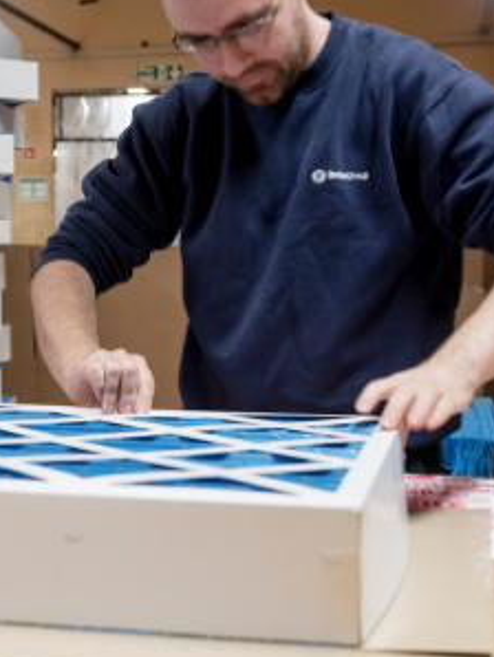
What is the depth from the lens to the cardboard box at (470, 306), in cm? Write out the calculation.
Edge pixels: (468, 285), (458, 327)
True span across the view ≈ 13.9 cm
Span in pixels = √((468 - 458)² + (327 - 285)²) = 43 px
Focal length ≈ 970 px
Distance from the camera = focal length × true span / span in pixels = 970 × 13.9 / 43 = 313.6 cm
